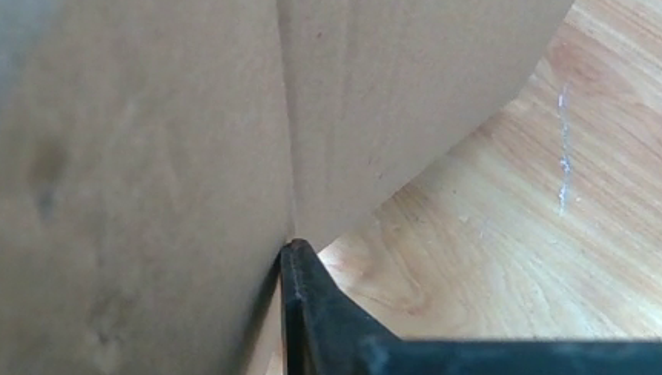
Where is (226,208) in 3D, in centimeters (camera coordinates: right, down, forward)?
(-1.4, 0.3, 8.7)

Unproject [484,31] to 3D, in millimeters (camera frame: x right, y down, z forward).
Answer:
(35, -36, 152)

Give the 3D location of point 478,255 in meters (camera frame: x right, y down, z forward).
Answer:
(0.048, 0.022, 0.223)

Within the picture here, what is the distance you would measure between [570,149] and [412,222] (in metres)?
0.057

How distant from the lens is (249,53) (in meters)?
0.078

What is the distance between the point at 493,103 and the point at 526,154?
0.077ft

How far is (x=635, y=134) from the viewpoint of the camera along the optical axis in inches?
8.73

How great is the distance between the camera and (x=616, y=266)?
0.215 metres

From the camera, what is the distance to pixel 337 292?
10.7cm

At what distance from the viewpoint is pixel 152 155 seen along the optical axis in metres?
0.063

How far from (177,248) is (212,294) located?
0.060ft

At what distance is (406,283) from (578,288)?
0.054 metres

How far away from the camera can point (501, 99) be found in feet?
0.715

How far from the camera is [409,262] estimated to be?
0.226 metres

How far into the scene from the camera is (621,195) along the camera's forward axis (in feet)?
0.719

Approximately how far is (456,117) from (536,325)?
75 mm

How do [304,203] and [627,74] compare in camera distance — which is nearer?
[304,203]

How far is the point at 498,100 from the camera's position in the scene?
218mm

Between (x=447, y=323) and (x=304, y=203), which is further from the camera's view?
(x=447, y=323)

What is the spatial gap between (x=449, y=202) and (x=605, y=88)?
0.064 meters
